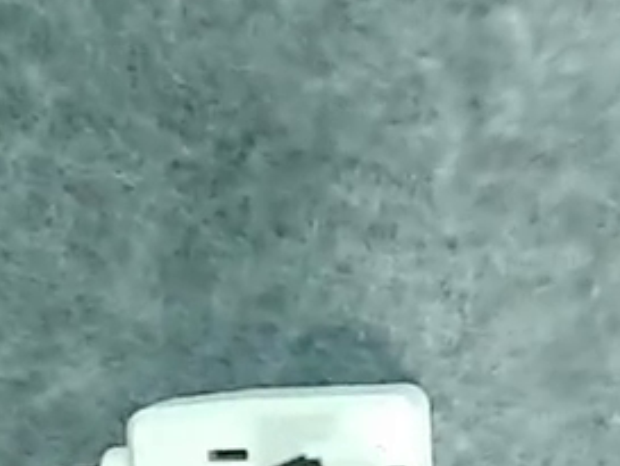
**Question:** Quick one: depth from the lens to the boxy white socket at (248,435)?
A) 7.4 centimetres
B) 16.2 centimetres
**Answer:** B

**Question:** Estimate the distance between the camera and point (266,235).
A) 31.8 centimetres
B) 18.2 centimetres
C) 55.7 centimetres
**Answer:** B

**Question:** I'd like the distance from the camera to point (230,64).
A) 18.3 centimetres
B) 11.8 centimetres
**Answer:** A

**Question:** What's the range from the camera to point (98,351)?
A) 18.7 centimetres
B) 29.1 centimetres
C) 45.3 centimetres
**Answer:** A

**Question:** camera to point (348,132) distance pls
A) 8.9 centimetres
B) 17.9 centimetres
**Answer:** B

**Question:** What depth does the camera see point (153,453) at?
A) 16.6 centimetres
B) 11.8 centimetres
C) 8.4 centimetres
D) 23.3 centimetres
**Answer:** A

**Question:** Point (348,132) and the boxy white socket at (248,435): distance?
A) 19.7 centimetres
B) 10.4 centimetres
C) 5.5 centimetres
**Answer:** C

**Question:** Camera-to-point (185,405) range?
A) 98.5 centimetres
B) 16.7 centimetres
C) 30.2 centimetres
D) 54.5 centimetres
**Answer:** B

